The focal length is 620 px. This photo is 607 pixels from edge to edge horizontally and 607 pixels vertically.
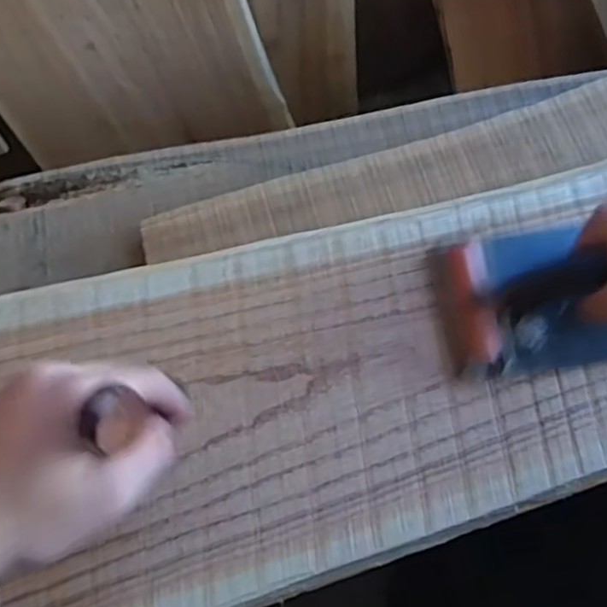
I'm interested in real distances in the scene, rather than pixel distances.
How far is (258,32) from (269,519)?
489 millimetres

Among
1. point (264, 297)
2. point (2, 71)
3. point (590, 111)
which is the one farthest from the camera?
point (2, 71)

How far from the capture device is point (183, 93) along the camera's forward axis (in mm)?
668

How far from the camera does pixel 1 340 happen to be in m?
0.434

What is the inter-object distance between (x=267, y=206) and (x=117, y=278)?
121 mm

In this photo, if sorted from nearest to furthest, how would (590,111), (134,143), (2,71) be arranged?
(590,111) → (2,71) → (134,143)

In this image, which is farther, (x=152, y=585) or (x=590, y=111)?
(x=590, y=111)

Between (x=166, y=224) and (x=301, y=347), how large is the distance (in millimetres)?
144

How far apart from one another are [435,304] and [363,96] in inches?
16.49

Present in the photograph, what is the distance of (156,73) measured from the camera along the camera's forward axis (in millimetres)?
646

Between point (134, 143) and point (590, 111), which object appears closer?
point (590, 111)

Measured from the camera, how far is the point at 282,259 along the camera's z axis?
445 millimetres

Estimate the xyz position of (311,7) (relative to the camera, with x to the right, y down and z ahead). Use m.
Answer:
(0.010, -0.326, 0.657)

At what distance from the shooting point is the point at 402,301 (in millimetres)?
433

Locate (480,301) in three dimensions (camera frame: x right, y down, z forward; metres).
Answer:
(0.122, -0.003, 0.416)

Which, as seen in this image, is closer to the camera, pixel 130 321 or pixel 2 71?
pixel 130 321

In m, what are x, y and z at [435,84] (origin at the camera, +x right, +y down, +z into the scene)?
(0.169, -0.280, 0.757)

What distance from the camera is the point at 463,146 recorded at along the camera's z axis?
0.483 metres

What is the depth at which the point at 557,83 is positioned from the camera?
0.521 metres

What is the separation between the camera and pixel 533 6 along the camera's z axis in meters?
0.650

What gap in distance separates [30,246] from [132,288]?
0.107 m

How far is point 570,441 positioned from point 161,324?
0.931 feet

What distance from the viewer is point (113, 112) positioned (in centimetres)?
67.6
